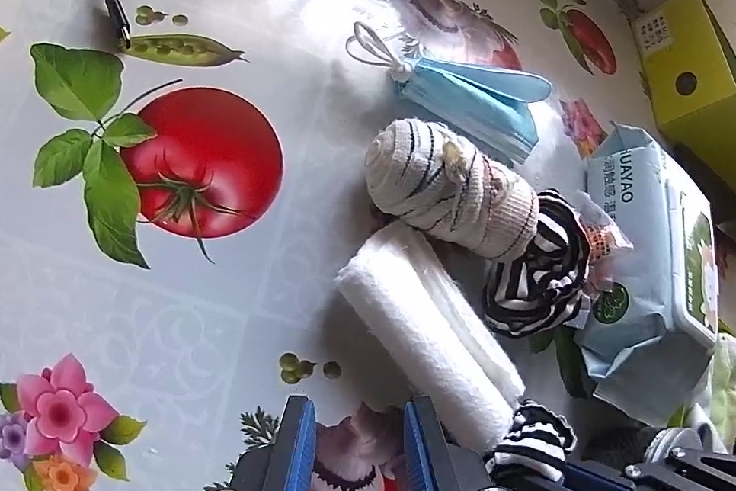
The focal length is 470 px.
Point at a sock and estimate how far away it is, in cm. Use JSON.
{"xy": [427, 178], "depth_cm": 18.1}
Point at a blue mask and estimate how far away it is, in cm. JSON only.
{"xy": [482, 102], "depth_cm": 21.5}
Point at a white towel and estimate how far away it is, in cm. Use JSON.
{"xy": [398, 284], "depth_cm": 18.4}
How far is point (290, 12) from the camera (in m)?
0.21
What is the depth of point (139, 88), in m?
0.17
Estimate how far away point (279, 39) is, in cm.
20.1
